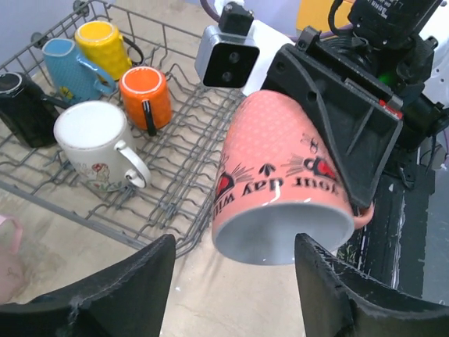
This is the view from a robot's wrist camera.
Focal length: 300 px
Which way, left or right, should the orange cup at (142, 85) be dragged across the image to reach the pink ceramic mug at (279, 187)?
Right

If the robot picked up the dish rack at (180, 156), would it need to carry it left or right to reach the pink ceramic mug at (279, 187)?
Right

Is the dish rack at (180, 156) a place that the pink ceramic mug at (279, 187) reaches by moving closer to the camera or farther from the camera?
Farther

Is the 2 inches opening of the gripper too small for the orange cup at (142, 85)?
Yes

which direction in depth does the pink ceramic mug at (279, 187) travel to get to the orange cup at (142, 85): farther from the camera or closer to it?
Farther

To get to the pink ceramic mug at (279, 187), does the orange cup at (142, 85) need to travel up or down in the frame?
Down

